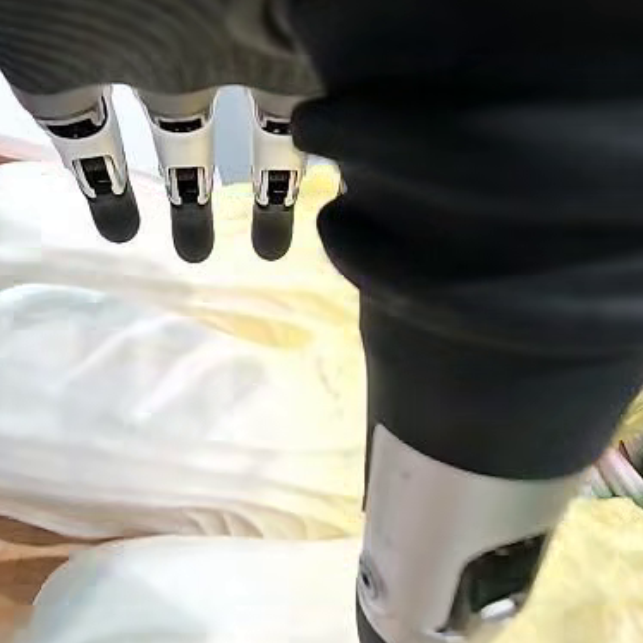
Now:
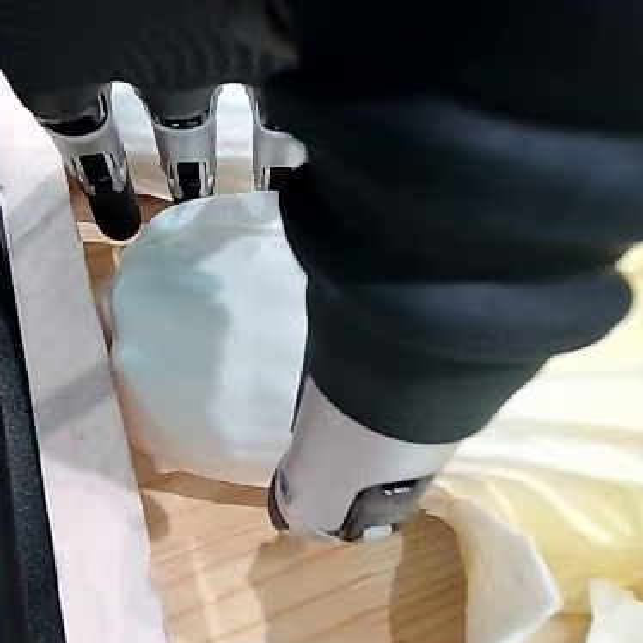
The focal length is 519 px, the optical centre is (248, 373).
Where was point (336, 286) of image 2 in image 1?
on the gripper
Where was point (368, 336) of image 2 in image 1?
on the gripper
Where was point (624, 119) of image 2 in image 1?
on the gripper
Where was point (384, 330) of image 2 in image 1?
on the gripper
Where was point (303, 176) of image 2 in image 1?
on the gripper
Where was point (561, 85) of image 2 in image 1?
on the gripper
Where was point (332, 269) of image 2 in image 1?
on the gripper
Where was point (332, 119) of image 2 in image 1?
on the gripper
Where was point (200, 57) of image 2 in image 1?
on the gripper
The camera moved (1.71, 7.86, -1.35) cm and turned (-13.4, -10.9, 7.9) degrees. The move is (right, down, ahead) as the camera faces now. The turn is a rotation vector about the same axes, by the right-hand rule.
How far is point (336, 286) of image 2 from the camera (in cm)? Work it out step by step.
In image 1: it moves with the camera, so can't triangulate
Estimated depth ≈ 6.3 cm
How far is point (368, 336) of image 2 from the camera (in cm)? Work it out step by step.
In image 1: it moves with the camera, so can't triangulate
Estimated depth ≈ 6.5 cm
